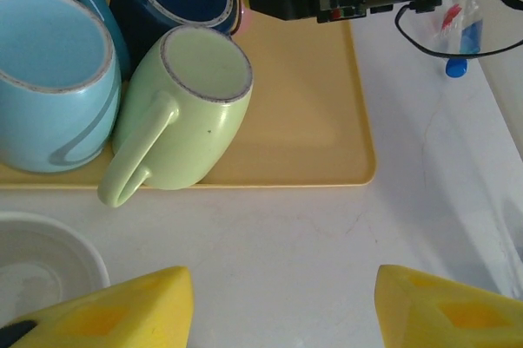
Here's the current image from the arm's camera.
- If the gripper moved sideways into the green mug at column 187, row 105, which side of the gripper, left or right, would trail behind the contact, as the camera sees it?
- Right
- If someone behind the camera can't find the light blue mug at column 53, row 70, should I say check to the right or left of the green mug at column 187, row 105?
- Left
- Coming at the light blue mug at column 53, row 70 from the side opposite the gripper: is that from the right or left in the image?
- Left
